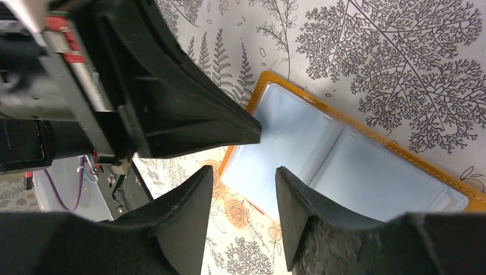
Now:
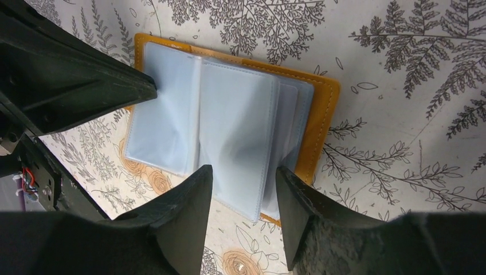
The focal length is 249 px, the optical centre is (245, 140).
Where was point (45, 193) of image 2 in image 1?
[109, 181]
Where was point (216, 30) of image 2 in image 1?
[356, 96]
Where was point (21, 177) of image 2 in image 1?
[85, 156]
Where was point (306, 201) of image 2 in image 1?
on the gripper
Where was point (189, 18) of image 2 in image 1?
[327, 76]
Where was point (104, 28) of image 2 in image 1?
[223, 56]
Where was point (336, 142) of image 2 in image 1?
hidden
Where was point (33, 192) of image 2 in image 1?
[94, 174]
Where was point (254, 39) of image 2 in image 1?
[399, 118]
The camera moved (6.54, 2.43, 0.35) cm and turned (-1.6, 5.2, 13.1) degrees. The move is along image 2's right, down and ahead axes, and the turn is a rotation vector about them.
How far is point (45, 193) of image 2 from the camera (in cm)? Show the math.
Same point in image 1: (109, 181)
Lens distortion: small
With the camera's turn undone = (109, 181) rotated by (1.6, -5.2, -13.1) degrees = (92, 210)
Disparity in x = 92 - 45 = 47 px
Pixels from centre = 92 - 245 = -153 px
Depth = (focal length × move right - pixels from centre × move ahead) / disparity = (249 × 6.54 - (-153) × 0.35) / 47 = (1628.46 - (-53.55)) / 47 = 1682.01 / 47 = 35.8 cm
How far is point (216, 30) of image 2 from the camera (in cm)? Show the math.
Same point in image 1: (356, 96)
Lens distortion: small
With the camera's turn undone = (356, 96) rotated by (1.6, -5.2, -13.1) degrees = (318, 70)
Disparity in x = 318 - 216 = 102 px
Pixels from centre = 318 - 245 = 73 px
Depth = (focal length × move right - pixels from centre × move ahead) / disparity = (249 × 6.54 - 73 × 0.35) / 102 = (1628.46 - 25.55) / 102 = 1602.91 / 102 = 15.7 cm
